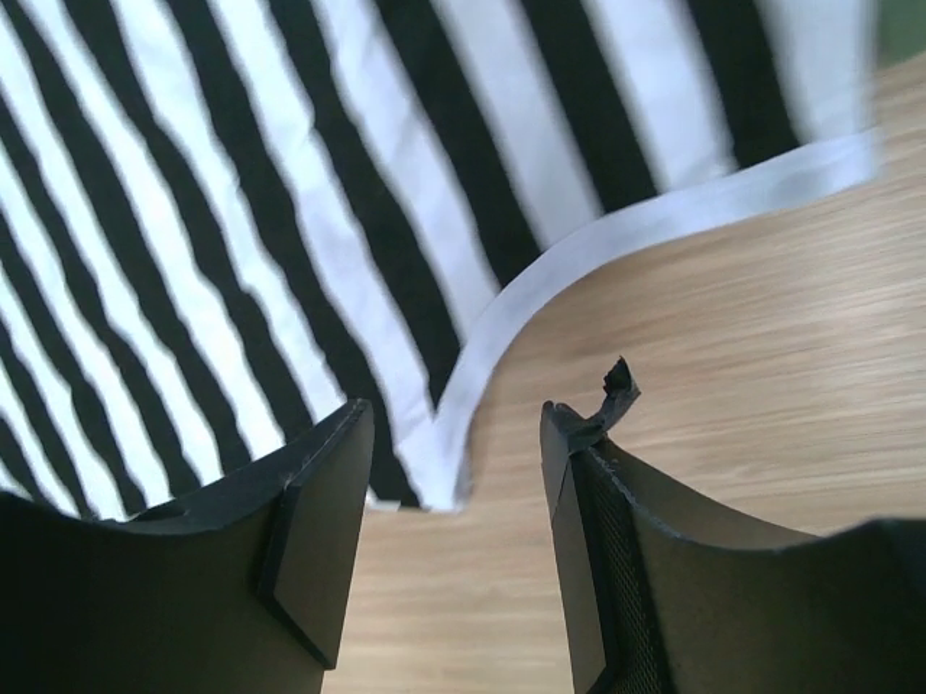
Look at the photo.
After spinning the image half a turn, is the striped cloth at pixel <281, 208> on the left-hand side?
No
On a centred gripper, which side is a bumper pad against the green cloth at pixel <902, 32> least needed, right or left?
Left
